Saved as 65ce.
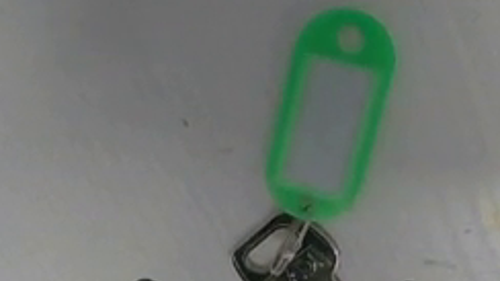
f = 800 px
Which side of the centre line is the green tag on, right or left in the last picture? right
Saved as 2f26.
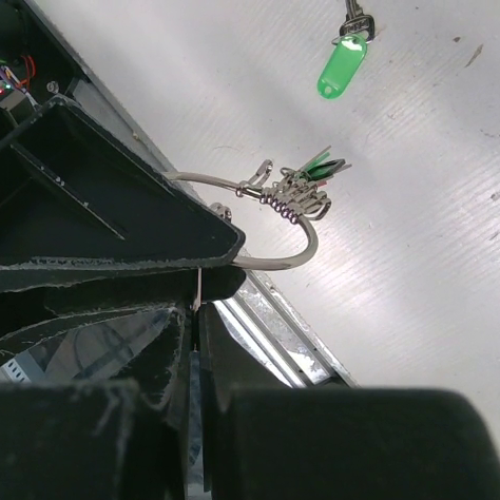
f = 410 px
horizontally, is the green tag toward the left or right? right
